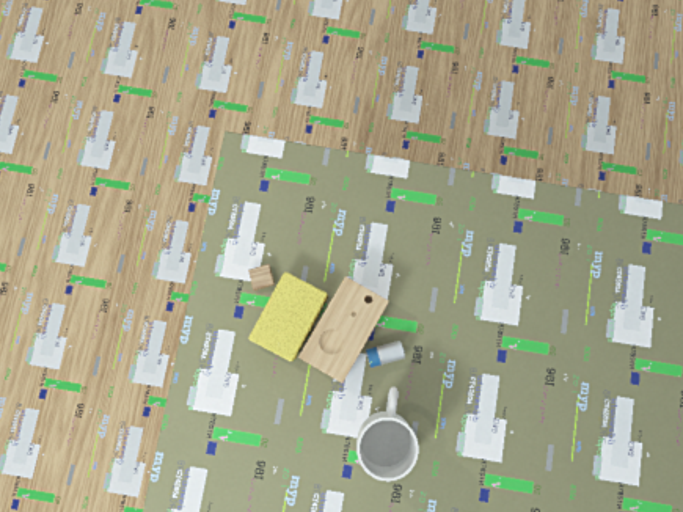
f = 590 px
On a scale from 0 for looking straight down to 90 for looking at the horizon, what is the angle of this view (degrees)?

10 degrees

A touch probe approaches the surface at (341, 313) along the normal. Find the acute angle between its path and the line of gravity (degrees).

0 degrees

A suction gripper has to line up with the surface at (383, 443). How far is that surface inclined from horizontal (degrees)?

0 degrees

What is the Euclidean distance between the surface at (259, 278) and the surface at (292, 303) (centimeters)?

6.4 centimeters

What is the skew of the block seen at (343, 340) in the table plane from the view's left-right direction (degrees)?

60 degrees

